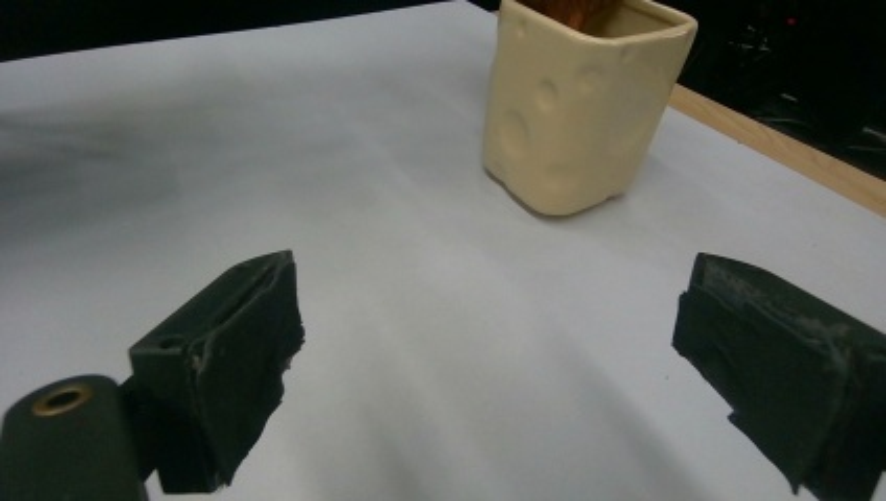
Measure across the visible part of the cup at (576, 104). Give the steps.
Physical size ≈ 9.8 cm
Opposite edges: (490, 93), (661, 116)
Apparent size = √((661 - 490)² + (116 - 93)²) = 173 px
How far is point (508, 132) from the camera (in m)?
0.27
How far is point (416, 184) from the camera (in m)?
0.30
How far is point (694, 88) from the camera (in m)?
1.40
